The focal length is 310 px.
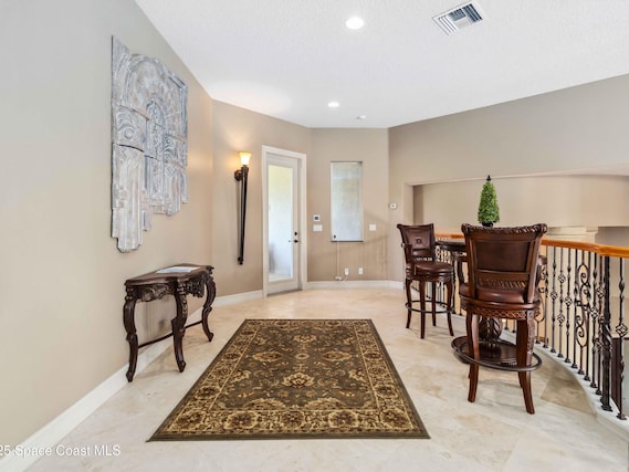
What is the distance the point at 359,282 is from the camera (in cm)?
574

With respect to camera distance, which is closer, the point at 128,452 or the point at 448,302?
the point at 128,452

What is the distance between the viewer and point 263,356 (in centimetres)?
282

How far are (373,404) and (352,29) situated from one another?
3099mm

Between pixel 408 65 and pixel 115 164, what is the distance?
311cm

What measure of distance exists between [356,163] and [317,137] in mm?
851

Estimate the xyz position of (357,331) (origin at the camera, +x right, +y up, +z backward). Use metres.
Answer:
(0.48, -1.05, -3.43)

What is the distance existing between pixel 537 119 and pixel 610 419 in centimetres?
395

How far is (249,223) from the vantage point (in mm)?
4890

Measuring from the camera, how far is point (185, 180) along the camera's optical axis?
3.41m

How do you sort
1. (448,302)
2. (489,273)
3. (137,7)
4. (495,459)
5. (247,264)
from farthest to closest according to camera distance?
(247,264) → (448,302) → (137,7) → (489,273) → (495,459)

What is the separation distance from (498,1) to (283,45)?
1.90 m

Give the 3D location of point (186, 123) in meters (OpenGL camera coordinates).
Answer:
(-1.39, 1.23, -3.44)

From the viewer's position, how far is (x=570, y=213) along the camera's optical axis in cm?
504

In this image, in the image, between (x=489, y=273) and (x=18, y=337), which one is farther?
(x=489, y=273)

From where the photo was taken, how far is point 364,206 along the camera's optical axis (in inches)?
227

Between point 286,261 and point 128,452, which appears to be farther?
point 286,261

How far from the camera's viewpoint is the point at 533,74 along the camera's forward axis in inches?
144

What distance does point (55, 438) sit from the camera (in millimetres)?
1744

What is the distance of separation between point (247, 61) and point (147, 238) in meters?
2.17

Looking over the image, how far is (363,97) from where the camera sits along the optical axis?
4.37 metres

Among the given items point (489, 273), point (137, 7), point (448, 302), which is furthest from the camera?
point (448, 302)

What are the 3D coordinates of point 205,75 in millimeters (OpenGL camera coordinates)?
(-1304, 1918, -3773)
